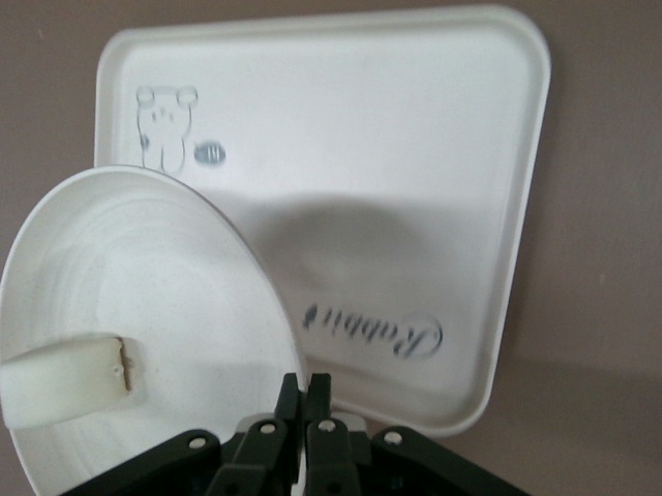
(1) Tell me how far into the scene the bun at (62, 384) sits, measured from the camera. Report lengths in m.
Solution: 0.203
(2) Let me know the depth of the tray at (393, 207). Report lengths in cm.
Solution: 22.3
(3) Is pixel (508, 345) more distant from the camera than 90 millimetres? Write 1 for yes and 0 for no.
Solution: 1
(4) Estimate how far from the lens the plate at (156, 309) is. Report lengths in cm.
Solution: 20.9
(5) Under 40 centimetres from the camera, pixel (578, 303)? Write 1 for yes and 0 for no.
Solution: 1
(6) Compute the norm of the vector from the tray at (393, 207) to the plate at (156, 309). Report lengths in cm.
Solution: 13.8
